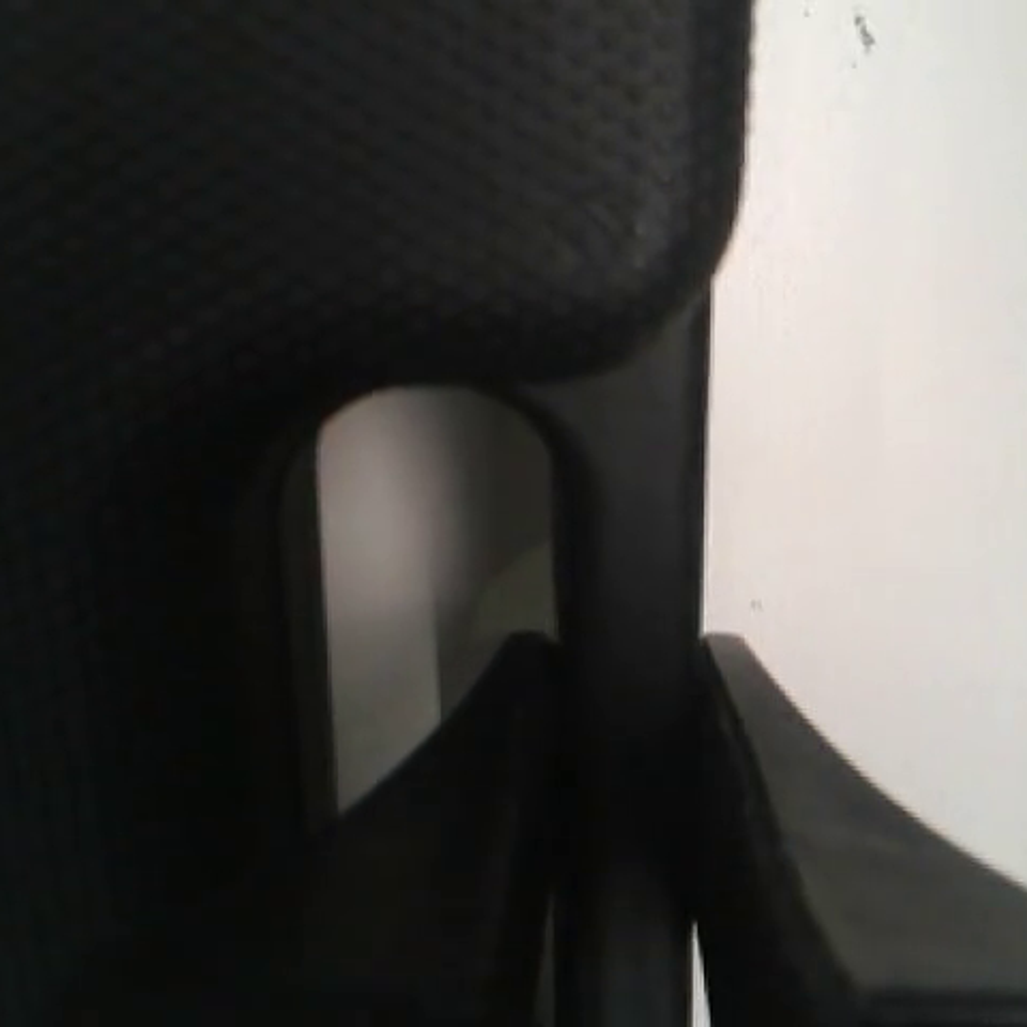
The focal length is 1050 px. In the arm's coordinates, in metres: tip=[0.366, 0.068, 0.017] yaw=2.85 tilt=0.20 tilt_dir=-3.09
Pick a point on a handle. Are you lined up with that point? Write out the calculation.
Handle: pixel (623, 538)
Going straight down, the gripper lands at: (624, 767)
Gap right in the picture: about -0.005 m
Gap up in the picture: about 0.033 m
Picture right, in the arm's axes = (cos(yaw), sin(yaw)) = (cos(2.85), sin(2.85)) = (-0.958, 0.287)
Picture up, in the arm's axes = (-sin(yaw), cos(yaw)) = (-0.287, -0.958)
Move = gap right * picture right + gap up * picture up = -0.005 * (-0.958, 0.287) + 0.033 * (-0.287, -0.958) = (-0.005, -0.033) m
New position = tip + move = (0.366, 0.068) + (-0.005, -0.033) = (0.361, 0.035) m
Distance to move = sqrt((-0.005)^2 + (-0.033)^2) = 0.033 m
Lined up (within 0.02 m)? 0.033 >= 0.02, so no
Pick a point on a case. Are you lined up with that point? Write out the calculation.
Case: pixel (251, 215)
Going straight down, the gripper lands at: (624, 767)
Gap right in the picture: about -0.035 m
Gap up in the picture: about 0.061 m
Picture right, in the arm's axes = (cos(yaw), sin(yaw)) = (cos(2.85), sin(2.85)) = (-0.958, 0.287)
Picture up, in the arm's axes = (-sin(yaw), cos(yaw)) = (-0.287, -0.958)
Move = gap right * picture right + gap up * picture up = -0.035 * (-0.958, 0.287) + 0.061 * (-0.287, -0.958) = (0.016, -0.068) m
New position = tip + move = (0.366, 0.068) + (0.016, -0.068) = (0.382, 0.000) m
Distance to move = sqrt(0.016^2 + (-0.068)^2) = 0.070 m
Lined up (within 0.02 m)? 0.070 >= 0.02, so no
